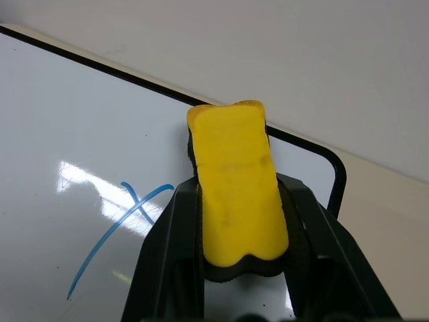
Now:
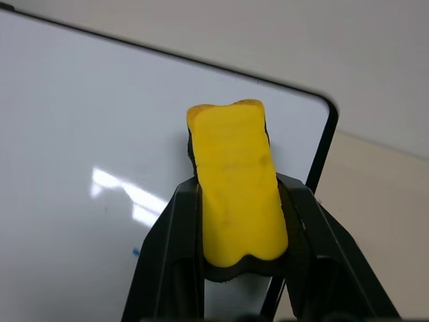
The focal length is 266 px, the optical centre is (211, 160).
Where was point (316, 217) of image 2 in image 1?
on the gripper
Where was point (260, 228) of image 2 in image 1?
moved
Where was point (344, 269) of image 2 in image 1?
on the gripper
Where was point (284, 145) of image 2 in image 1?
hidden
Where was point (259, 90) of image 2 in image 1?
hidden
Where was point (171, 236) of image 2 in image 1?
on the gripper
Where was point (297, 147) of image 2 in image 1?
hidden
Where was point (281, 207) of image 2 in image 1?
on the gripper
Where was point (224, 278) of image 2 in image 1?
on the gripper
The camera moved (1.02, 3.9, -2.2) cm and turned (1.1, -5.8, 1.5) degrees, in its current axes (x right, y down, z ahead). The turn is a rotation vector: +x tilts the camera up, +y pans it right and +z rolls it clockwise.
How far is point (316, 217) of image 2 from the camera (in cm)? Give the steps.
In image 1: it moves with the camera, so can't triangulate
Estimated depth ≈ 7.2 cm
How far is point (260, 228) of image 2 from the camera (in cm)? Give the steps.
In image 1: it moved, so can't triangulate
Estimated depth ≈ 8.2 cm
